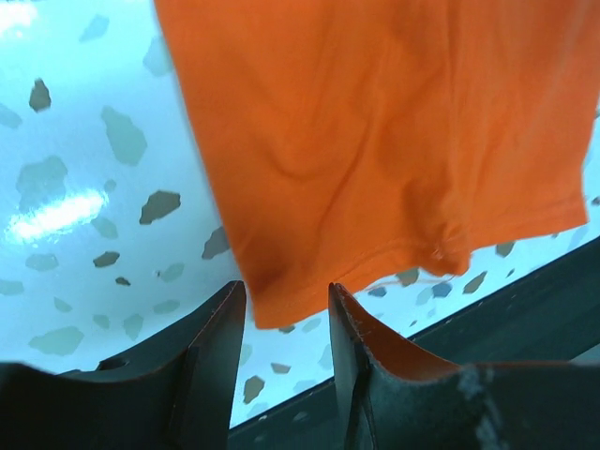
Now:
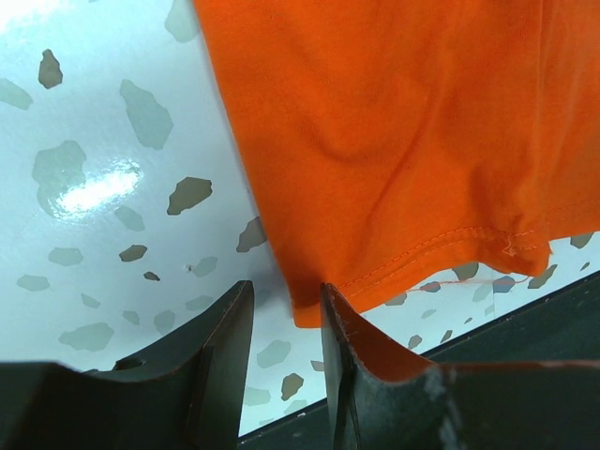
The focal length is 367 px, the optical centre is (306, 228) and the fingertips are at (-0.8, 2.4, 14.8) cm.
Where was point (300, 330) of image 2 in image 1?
[261, 332]
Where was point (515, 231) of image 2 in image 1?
[441, 237]
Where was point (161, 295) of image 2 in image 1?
[131, 299]
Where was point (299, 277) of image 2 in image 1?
[259, 282]
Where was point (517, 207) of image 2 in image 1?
[441, 217]
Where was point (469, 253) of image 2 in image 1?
[406, 259]
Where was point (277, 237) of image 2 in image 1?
[239, 245]
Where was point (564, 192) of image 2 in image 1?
[486, 208]
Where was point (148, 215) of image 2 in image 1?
[122, 224]
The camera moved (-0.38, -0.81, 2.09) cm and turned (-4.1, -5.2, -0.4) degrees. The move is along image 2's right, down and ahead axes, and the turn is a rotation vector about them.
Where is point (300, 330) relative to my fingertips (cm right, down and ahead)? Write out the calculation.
Same point in image 1: (261, 332)
Lens distortion: small
Corrected for the turn = (261, 332) rotated by (4.1, 5.2, 0.4) degrees = (294, 303)
Disparity in y = 303 - 330 = -27 px
Pixels from centre = 303 - 228 = 75 px
Depth = (focal length * move down - pixels from centre * move ahead) / disparity = (367 * (-0.81) - 75 * 2.09) / (-27) = (-297.27 - 156.75) / (-27) = -454.02 / (-27) = 16.8 cm
Right of the camera = (x - centre x) * depth / focal length = (300 - 306) * 16.8 / 367 = -0.3 cm
Down from the camera = (y - centre y) * depth / focal length = (330 - 228) * 16.8 / 367 = 4.7 cm
From the fingertips = (right, down, depth) - fingertips = (-0.3, 4.7, 16.8) - (-0.8, 2.4, 14.8) = (0.5, 2.3, 2.0) cm
Is that point where the fingertips would close? no
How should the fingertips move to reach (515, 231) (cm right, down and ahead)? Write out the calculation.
Same point in image 1: (441, 237)
Lens distortion: small
Corrected for the turn = (441, 237) rotated by (4.1, 5.2, 0.4) degrees = (480, 212)
Disparity in x = 480 - 515 = -35 px
Pixels from centre = 480 - 306 = 174 px
Depth = (focal length * move right - pixels from centre * move ahead) / disparity = (367 * (-0.38) - 174 * 2.09) / (-35) = (-139.46 - 363.66) / (-35) = -503.12 / (-35) = 14.4 cm
Right of the camera = (x - centre x) * depth / focal length = (515 - 306) * 14.4 / 367 = 8.2 cm
Down from the camera = (y - centre y) * depth / focal length = (231 - 228) * 14.4 / 367 = 0.1 cm
From the fingertips = (right, down, depth) - fingertips = (8.2, 0.1, 14.4) - (-0.8, 2.4, 14.8) = (9.0, -2.3, -0.4) cm
Is that point where the fingertips would close? no
